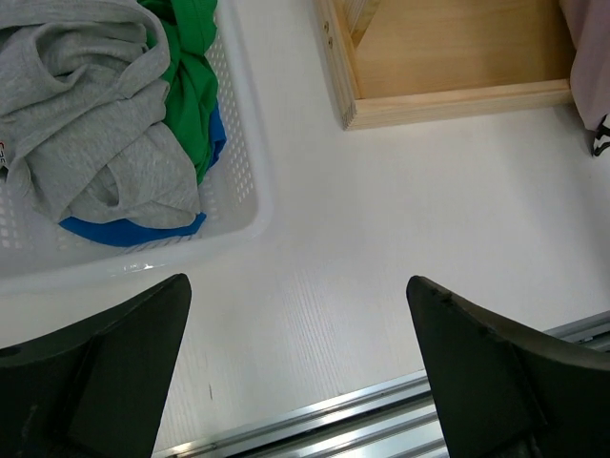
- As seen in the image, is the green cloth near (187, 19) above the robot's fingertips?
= Yes
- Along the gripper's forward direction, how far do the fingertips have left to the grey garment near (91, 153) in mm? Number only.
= 146
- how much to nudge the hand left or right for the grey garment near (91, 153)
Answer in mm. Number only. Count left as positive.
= 163
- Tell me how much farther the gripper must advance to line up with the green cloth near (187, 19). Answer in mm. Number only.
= 293
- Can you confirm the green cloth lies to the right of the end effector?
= No
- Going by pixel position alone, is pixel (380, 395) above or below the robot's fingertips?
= Below
